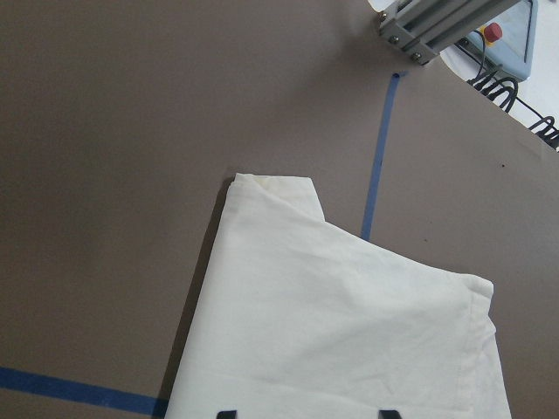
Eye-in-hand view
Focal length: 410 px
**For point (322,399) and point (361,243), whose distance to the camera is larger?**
Point (361,243).

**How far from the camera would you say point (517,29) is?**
Approximately 0.729 meters.

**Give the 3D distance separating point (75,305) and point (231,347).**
Approximately 0.102 meters.

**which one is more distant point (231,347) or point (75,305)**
Point (231,347).

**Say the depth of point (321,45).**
Approximately 0.378 meters.

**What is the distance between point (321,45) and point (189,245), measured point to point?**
Approximately 0.227 meters.

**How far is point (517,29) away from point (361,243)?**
Approximately 0.630 meters.

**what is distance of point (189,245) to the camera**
Approximately 0.279 meters.

